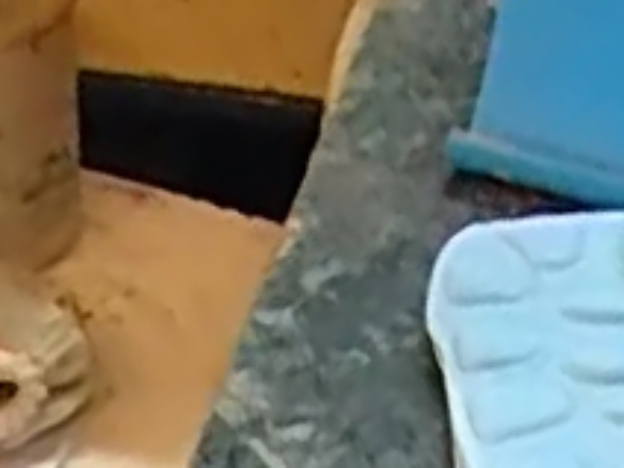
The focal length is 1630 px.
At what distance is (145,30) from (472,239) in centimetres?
37.4

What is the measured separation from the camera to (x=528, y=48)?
358 mm

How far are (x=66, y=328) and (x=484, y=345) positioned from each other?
26.7 cm

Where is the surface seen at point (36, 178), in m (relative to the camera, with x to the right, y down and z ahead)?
(-0.103, -0.021, 0.620)

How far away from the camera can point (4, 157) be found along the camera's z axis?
2.004 feet

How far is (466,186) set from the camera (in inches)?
14.11

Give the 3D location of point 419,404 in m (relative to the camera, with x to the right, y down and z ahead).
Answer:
(0.020, 0.031, 0.299)

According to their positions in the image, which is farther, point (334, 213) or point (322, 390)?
point (334, 213)

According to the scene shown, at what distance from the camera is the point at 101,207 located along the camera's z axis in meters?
0.673

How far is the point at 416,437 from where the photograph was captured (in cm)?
29.2

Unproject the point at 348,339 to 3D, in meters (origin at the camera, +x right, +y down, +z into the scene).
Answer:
(0.007, 0.021, 0.316)

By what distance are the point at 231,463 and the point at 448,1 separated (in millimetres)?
188

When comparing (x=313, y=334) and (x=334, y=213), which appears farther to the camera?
(x=334, y=213)

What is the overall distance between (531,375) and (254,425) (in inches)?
2.01

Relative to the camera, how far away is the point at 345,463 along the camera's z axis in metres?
0.287

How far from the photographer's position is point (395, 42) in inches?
16.33

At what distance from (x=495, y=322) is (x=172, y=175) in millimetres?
422

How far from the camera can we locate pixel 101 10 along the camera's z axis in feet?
2.197

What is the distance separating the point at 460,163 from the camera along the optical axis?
357 millimetres

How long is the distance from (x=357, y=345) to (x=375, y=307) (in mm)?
12
